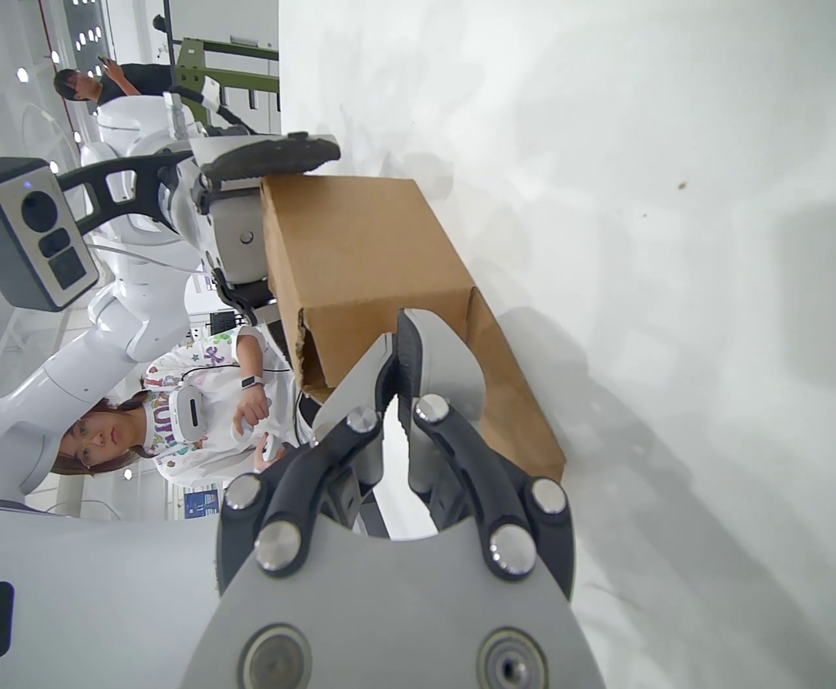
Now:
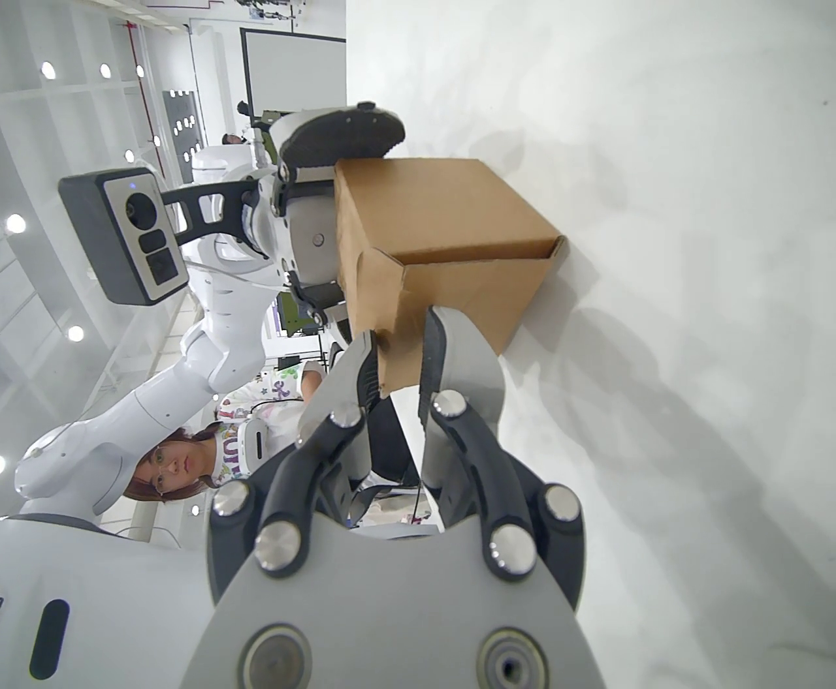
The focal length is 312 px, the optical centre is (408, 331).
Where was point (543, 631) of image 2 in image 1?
on the gripper
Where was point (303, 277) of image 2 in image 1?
[230, 276]
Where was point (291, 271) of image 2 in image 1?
[217, 269]
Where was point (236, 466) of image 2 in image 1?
[170, 434]
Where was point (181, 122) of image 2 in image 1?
[84, 35]
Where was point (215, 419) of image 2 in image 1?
[142, 387]
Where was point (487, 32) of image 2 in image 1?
[426, 48]
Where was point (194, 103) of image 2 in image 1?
[101, 12]
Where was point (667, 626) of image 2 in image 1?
hidden
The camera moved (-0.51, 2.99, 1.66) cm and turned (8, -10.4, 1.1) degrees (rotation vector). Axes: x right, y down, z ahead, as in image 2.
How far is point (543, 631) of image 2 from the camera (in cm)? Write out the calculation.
Match in image 1: it moves with the camera, so can't triangulate
Depth by eye ≈ 4.5 cm
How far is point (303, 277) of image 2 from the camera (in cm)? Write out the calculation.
Match in image 1: (230, 276)
Lens distortion: small
Without the rotation = (230, 276) rotated by (-8, 10.4, -1.1) degrees = (300, 325)
Parallax in y = 325 − 277 = 48 px
Pixels from centre = 325 − 331 = -6 px
Depth = (focal length × move down − pixels from centre × move ahead) ÷ parallax = (312 × 2.99 − (-6) × 1.66) ÷ 48 = (932.88 − (-9.96)) ÷ 48 = 942.84 ÷ 48 = 19.6 cm
